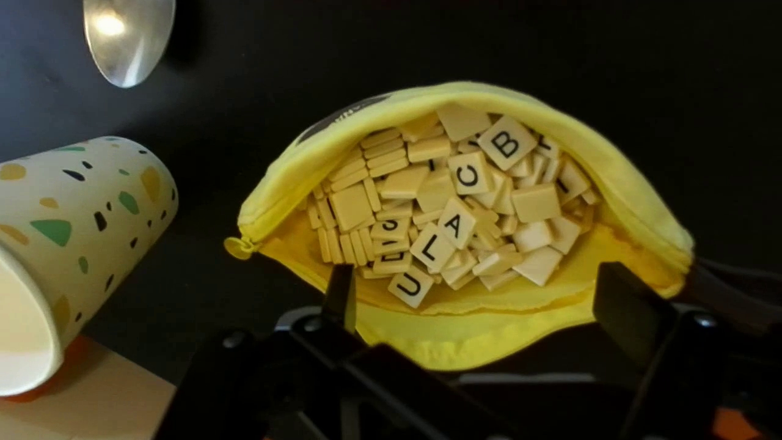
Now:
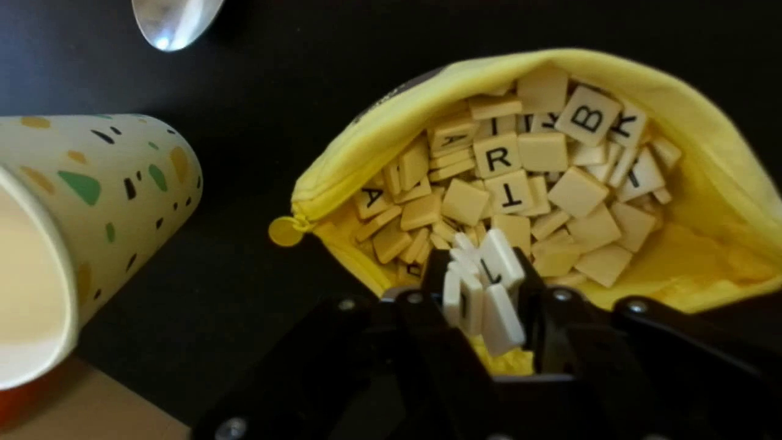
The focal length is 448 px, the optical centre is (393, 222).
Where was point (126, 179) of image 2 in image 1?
[96, 213]
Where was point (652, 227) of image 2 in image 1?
[580, 230]
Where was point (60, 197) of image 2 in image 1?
[32, 246]
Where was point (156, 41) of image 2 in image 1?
[114, 79]
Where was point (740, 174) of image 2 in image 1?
[631, 200]
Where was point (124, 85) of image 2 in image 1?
[97, 109]
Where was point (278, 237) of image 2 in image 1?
[233, 252]
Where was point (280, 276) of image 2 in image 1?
[257, 271]
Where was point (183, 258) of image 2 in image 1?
[171, 258]
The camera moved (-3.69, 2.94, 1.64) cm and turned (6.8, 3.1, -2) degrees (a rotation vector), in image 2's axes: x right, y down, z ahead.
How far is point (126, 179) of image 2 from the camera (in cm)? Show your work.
In image 1: (96, 213)
Lens distortion: small
With the camera's turn undone = (96, 213) rotated by (-6.8, -3.1, 2) degrees = (58, 256)
Disparity in y = 256 - 179 = 77 px
Pixels from centre = 256 - 222 = 34 px
Depth = (focal length · move down - pixels from centre · move ahead) / disparity = (448 · 2.94 - 34 · 1.64) / 77 = (1317.12 - 55.76) / 77 = 1261.36 / 77 = 16.4 cm
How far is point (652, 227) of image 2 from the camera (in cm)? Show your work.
In image 1: (580, 230)
Lens distortion: small
With the camera's turn undone = (580, 230) rotated by (-6.8, -3.1, 2) degrees = (553, 289)
Disparity in x = 553 - 652 = -99 px
Pixels from centre = 553 - 393 = 160 px
Depth = (focal length · move right - pixels from centre · move ahead) / disparity = (448 · (-3.69) - 160 · 1.64) / (-99) = (-1653.12 - 262.4) / (-99) = -1915.52 / (-99) = 19.3 cm
